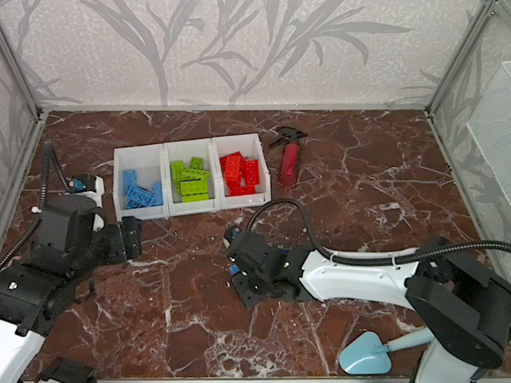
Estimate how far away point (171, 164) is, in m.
1.089
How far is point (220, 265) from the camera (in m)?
0.928
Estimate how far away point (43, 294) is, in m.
0.475
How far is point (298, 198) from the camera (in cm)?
104.1
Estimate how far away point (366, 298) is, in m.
0.563
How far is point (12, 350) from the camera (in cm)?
44.5
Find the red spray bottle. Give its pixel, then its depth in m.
(290, 154), 1.077 m
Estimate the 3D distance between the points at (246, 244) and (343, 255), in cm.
16.9
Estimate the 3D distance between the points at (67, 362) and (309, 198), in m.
0.633
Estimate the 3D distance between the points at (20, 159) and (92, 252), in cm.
70.2
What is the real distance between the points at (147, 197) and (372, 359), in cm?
57.1
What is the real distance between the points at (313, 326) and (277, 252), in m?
0.242
